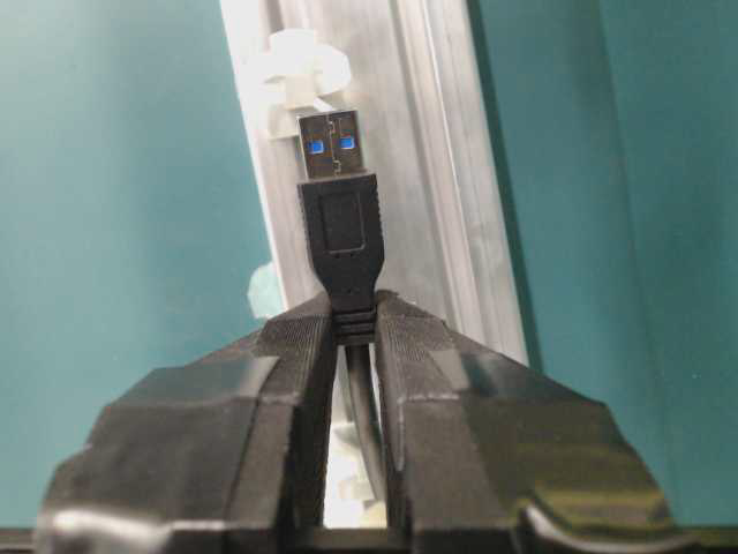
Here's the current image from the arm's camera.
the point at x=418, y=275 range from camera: 19.6 cm
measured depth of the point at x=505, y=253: 19.5 cm
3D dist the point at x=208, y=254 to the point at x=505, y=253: 8.3 cm
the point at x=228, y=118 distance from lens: 20.9 cm
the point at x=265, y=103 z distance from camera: 18.6 cm
